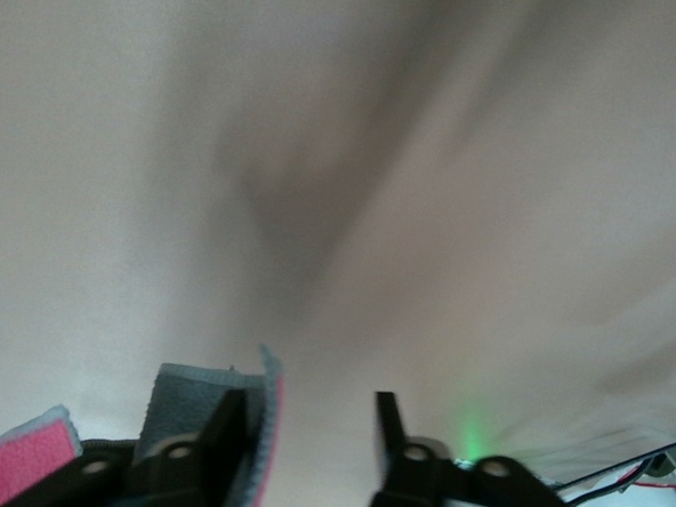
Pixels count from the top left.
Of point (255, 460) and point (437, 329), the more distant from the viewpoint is point (437, 329).
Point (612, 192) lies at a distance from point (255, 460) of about 0.32 m.
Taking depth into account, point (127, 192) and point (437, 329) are 0.31 m apart.
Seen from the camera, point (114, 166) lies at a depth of 0.33 m.
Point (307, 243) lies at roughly 0.37 m from the camera.
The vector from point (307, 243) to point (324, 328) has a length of 0.11 m.
